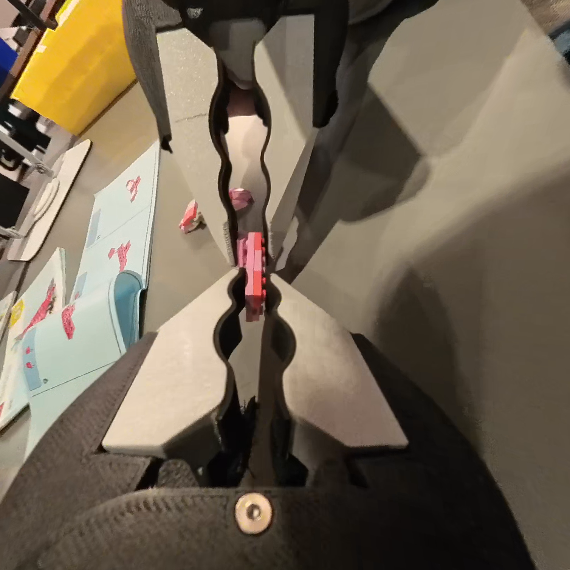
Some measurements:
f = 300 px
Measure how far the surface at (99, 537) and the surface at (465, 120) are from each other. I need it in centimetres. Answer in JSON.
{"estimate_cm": 20.2}
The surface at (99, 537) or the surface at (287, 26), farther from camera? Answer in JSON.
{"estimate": "surface at (287, 26)"}
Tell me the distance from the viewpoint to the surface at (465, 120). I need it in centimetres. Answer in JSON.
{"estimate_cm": 16.1}
